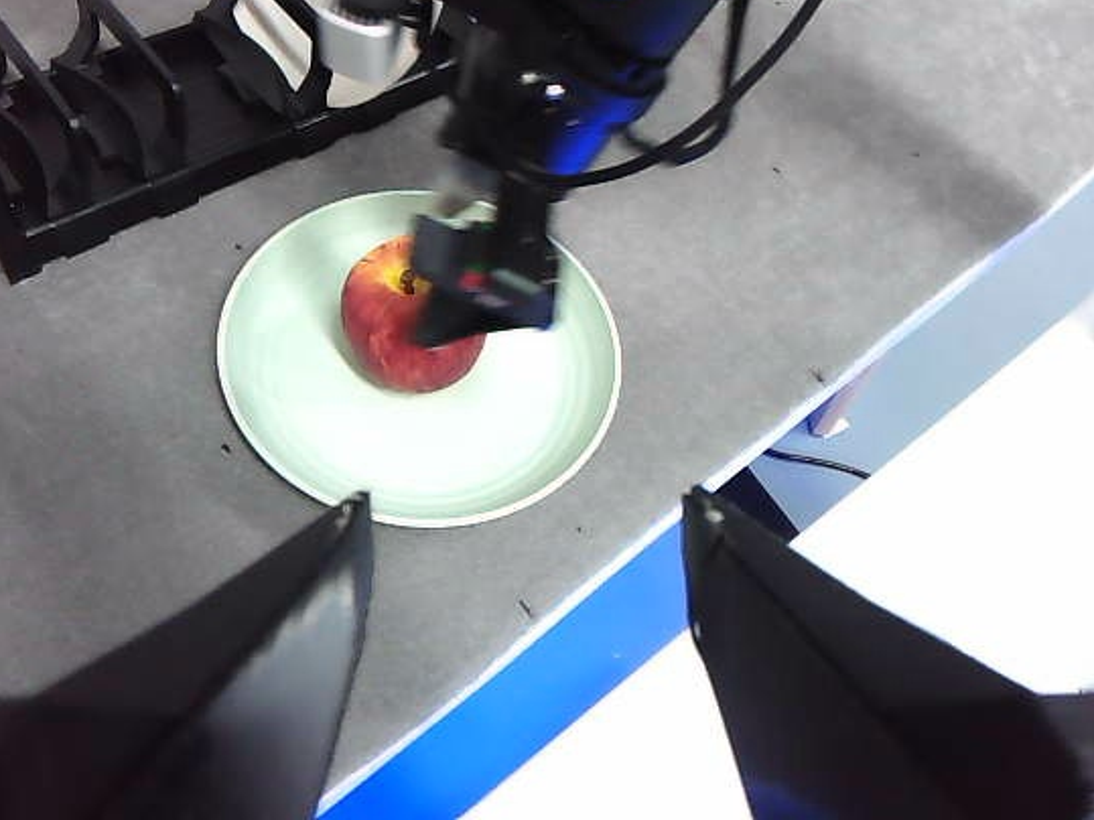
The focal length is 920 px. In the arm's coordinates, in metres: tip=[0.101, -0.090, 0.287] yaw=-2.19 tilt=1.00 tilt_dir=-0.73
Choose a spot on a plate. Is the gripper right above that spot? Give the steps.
Plate: at (303, 413)
Spot straight below the gripper: below the picture
Gap right in the picture: about -0.064 m
Gap up in the picture: about 0.176 m
Picture right, in the arm's axes = (cos(yaw), sin(yaw)) = (cos(-2.19), sin(-2.19)) = (-0.580, -0.814)
Picture up, in the arm's axes = (-sin(yaw), cos(yaw)) = (0.814, -0.580)
Move = gap right * picture right + gap up * picture up = -0.064 * (-0.580, -0.814) + 0.176 * (0.814, -0.580) = (0.180, -0.050) m
Target = tip + move = (0.101, -0.090) + (0.180, -0.050) = (0.281, -0.140) m
Length of the move = sqrt(0.180^2 + (-0.050)^2) = 0.187 m
Lined up (within 0.02 m)? 0.187 >= 0.02, so no
